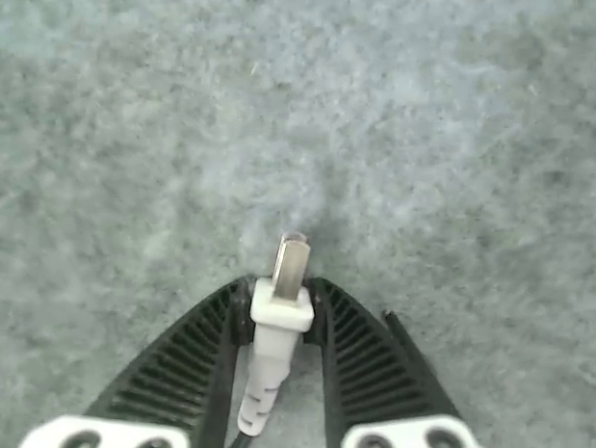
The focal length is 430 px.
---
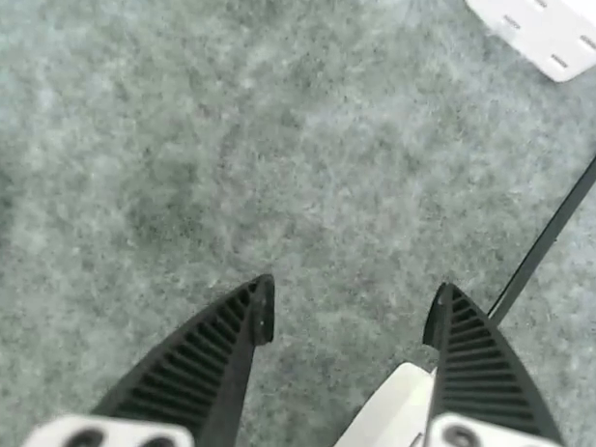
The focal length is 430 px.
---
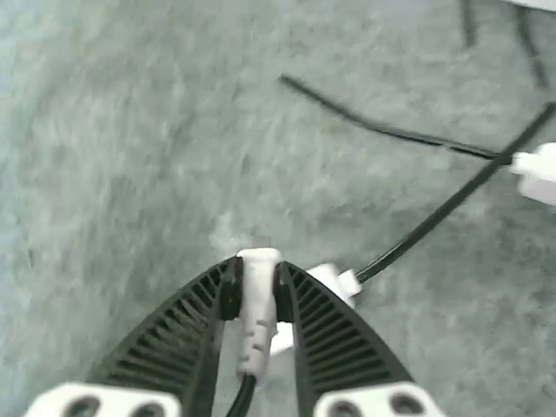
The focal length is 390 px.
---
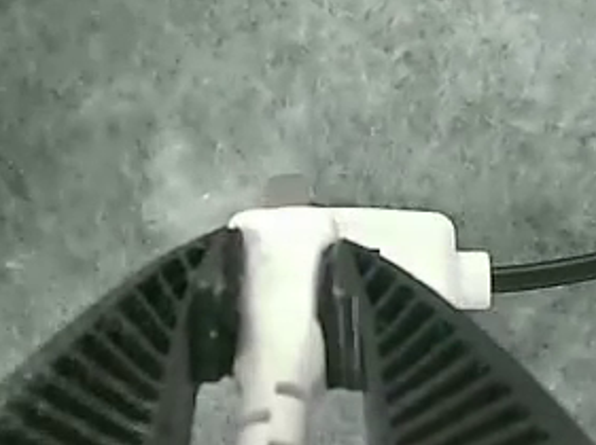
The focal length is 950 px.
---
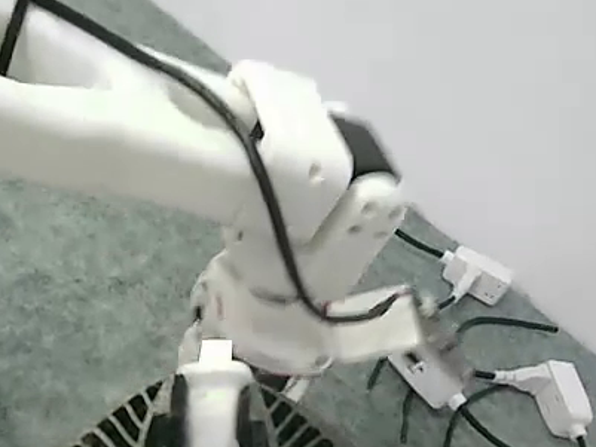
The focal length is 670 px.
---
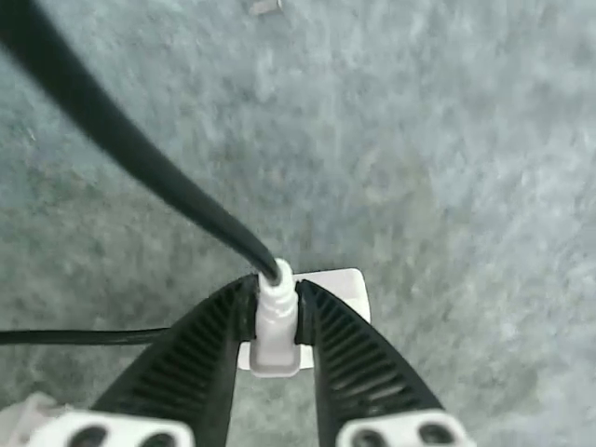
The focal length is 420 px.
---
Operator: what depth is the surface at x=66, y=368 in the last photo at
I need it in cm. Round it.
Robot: 16 centimeters.
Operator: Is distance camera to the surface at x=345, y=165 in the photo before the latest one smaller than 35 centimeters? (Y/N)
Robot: Y
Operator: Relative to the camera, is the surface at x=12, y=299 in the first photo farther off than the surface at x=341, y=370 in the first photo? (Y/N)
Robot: Y
